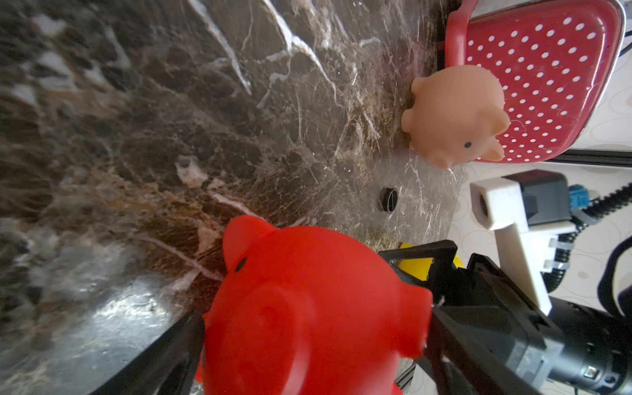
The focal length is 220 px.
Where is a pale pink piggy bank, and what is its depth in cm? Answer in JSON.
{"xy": [455, 118], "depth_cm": 25.1}
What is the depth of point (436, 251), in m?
0.227
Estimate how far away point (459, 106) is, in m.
0.250
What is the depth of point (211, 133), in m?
0.119
